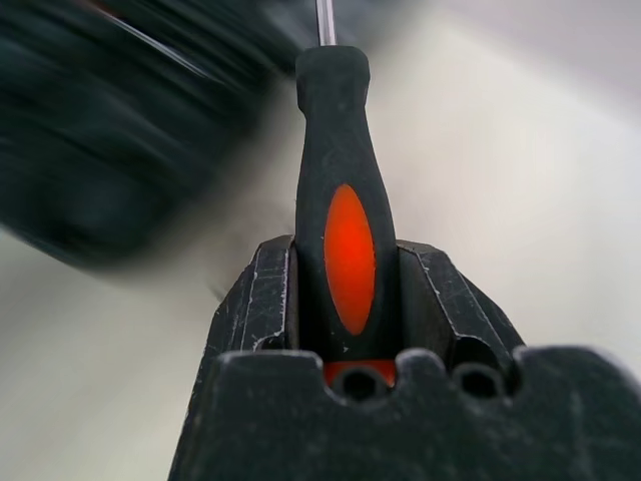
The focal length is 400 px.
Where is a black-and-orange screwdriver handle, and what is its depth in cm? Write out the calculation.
Pixel: (346, 239)
Endpoints: (297, 205), (388, 201)
Size in pixels = sqrt((388 - 297)^2 + (205 - 201)^2) = 91 px
Actual size ≈ 2.1 cm
Distance from the camera = focal length * actual size / size in pixels = 400 * 2.1 / 91 = 9.2 cm
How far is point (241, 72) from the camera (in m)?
0.20
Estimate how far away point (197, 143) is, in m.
0.18
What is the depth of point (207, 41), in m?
0.21
